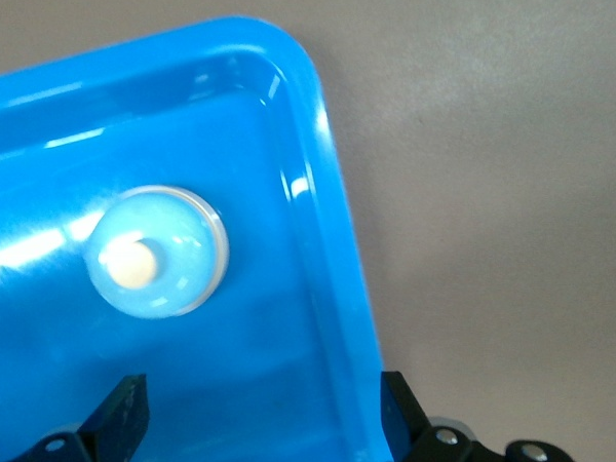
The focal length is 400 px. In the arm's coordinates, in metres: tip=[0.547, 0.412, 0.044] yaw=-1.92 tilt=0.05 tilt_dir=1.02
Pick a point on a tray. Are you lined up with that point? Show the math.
Tray: at (263, 377)
Going straight down, the gripper lands at: (272, 338)
Error right in the image ~ -0.005 m
Error up in the image ~ -0.022 m
Image right, in the arm's axes = (cos(yaw), sin(yaw)) = (cos(-1.92), sin(-1.92)) = (-0.342, -0.940)
Image up, in the arm's axes = (-sin(yaw), cos(yaw)) = (0.940, -0.342)
Move = error right * image right + error up * image up = -0.005 * (-0.342, -0.940) + (-0.022) * (0.940, -0.342) = (-0.019, 0.012) m
Goal = tip + move = (0.547, 0.412) + (-0.019, 0.012) = (0.528, 0.424) m
Distance to move = sqrt((-0.019)**2 + 0.012**2) = 0.022 m
Lined up (within 0.02 m)? 0.022 >= 0.02, so no
